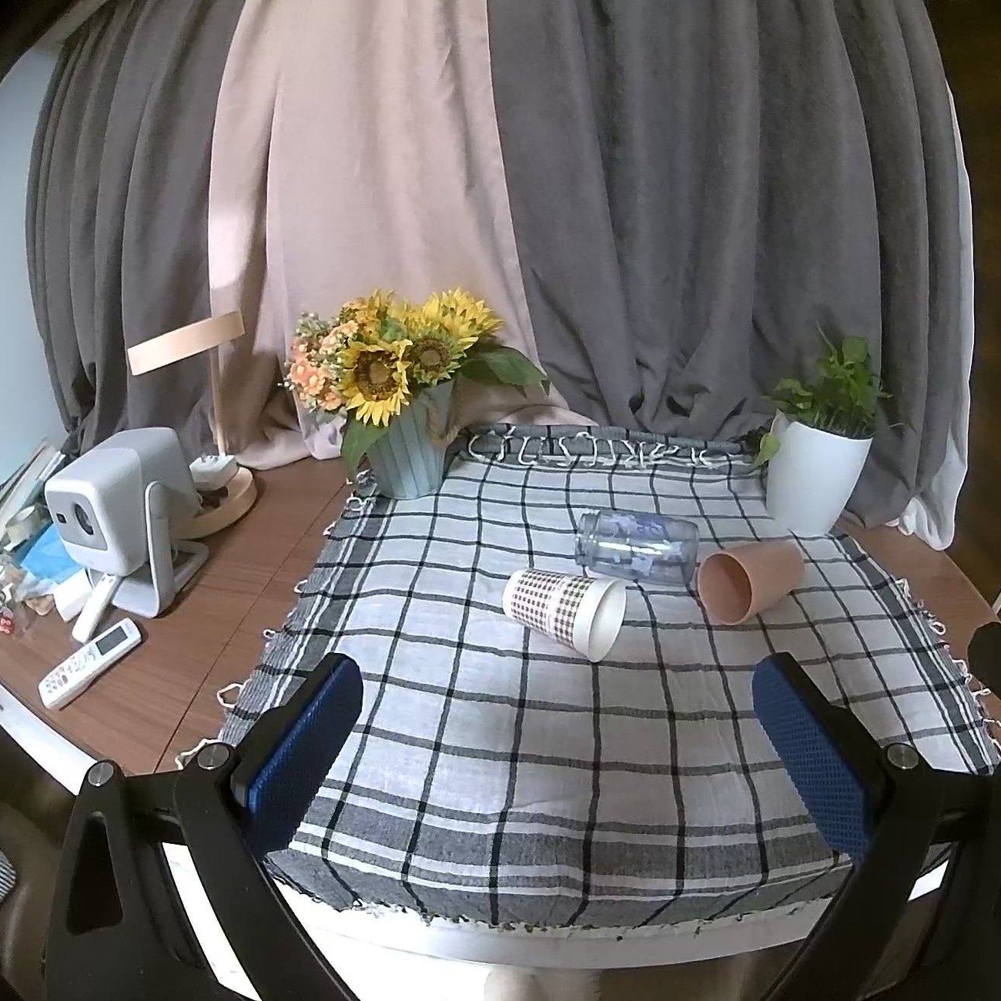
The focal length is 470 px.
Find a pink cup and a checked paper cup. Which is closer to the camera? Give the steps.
Pink cup: at (748, 582), depth ≈ 43.7 cm
Checked paper cup: at (567, 613), depth ≈ 38.1 cm
Comparison: 38.1 < 43.7
Answer: checked paper cup
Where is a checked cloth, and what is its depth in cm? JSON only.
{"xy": [564, 755], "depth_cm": 32.1}
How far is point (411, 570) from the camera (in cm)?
49.3
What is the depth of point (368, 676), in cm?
37.2
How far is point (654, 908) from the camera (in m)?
0.232
